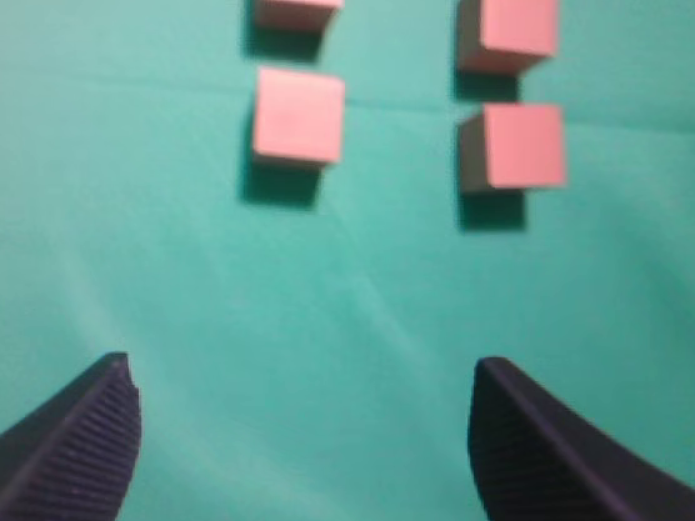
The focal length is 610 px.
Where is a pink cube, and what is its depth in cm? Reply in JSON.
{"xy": [509, 9], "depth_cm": 24.0}
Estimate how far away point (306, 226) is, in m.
0.250
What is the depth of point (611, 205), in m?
0.268
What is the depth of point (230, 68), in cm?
25.0
